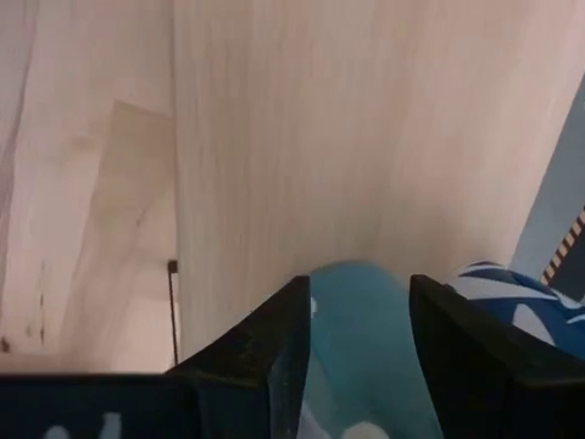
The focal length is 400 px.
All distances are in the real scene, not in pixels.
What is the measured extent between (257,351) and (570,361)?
0.163 feet

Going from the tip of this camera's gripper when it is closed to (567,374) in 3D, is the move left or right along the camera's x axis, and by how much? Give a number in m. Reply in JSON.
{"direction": "right", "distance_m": 0.020}

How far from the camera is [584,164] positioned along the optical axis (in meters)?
1.625

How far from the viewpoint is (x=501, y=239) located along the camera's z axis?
0.229 meters

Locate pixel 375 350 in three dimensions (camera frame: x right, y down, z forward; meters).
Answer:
(0.032, 0.050, 0.146)

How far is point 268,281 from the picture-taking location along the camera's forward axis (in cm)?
19.1

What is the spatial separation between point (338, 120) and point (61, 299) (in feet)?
0.902

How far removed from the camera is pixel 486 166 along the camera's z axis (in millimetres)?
204

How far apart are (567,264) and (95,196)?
224.1 cm

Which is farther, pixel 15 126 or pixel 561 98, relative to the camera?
pixel 15 126

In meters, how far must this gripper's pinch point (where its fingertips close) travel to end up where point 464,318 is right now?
0.036

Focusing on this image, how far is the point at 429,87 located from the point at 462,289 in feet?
0.341

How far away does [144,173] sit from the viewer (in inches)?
11.76

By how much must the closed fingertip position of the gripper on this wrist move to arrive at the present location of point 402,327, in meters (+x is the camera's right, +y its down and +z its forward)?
(0.025, 0.025, 0.048)

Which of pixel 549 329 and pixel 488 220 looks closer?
pixel 549 329

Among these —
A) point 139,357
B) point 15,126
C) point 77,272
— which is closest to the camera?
point 15,126

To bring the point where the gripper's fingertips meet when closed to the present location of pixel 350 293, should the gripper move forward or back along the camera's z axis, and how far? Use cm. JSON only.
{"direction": "forward", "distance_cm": 6.7}

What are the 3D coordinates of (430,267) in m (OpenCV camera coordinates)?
(0.081, 0.028, 0.224)

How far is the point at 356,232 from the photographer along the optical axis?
7.68 inches

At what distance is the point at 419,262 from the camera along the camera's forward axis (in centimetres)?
21.9

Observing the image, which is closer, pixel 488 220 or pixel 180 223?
pixel 180 223

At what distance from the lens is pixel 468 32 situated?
0.540 ft

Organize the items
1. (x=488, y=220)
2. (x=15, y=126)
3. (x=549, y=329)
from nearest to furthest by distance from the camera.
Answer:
(x=549, y=329) → (x=488, y=220) → (x=15, y=126)

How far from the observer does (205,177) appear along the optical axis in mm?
155

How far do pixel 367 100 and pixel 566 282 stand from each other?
2331mm

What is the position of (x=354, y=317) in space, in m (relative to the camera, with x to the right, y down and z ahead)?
(0.026, 0.041, 0.162)

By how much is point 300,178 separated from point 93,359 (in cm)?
29.1
